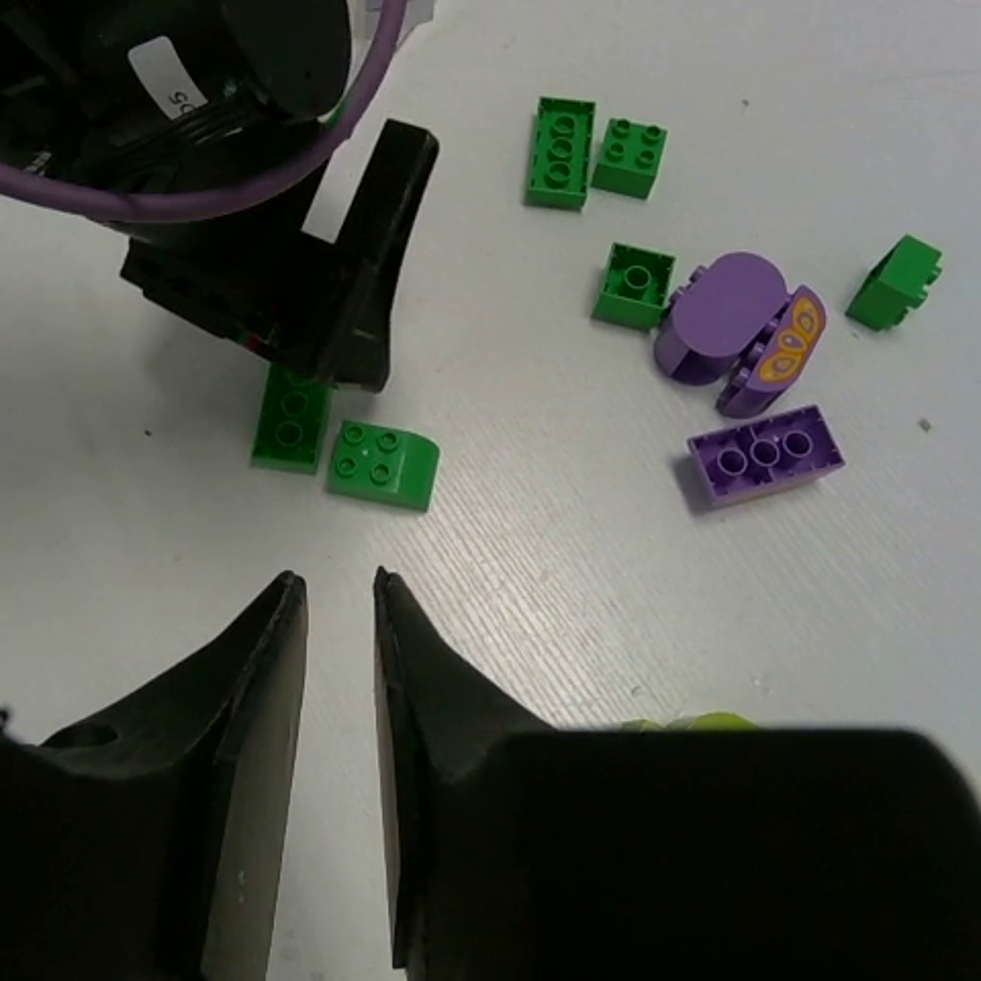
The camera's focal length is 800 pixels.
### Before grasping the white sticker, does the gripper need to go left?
yes

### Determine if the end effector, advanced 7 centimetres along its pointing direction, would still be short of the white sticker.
yes

